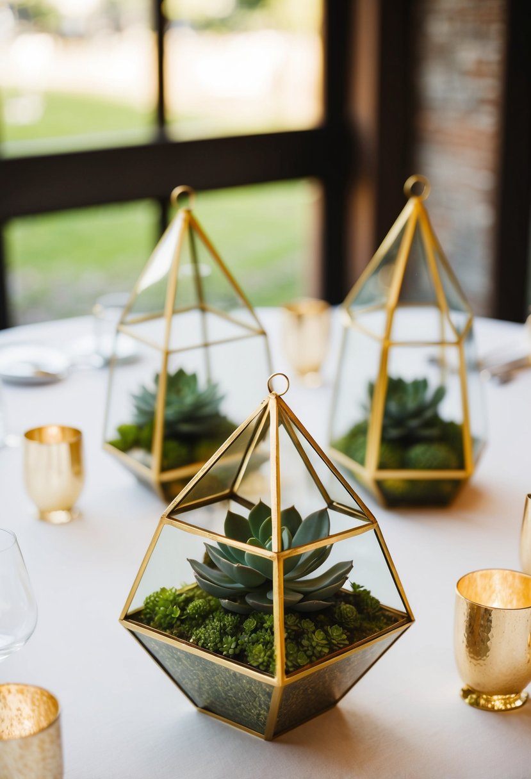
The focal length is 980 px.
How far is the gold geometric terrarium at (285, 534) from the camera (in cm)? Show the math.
Edge pixels: (354, 490), (168, 676)
Physical size ≈ 22.3 cm
Size in the image = √((354 − 168)² + (676 − 490)²) = 263 px
Depth = focal length × physical size / size in the image = 980 × 22.3 / 263 = 83.1 cm
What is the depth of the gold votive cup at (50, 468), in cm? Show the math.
Edge pixels: (53, 425), (53, 523)
Physical size ≈ 12.4 cm
Size in the image = 523 − 425 = 98 px
Depth = focal length × physical size / size in the image = 980 × 12.4 / 98 = 124.0 cm
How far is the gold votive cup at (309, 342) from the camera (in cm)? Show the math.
Edge pixels: (308, 298), (308, 386)
Physical size ≈ 15.3 cm
Size in the image = 386 − 298 = 88 px
Depth = focal length × physical size / size in the image = 980 × 15.3 / 88 = 170.4 cm
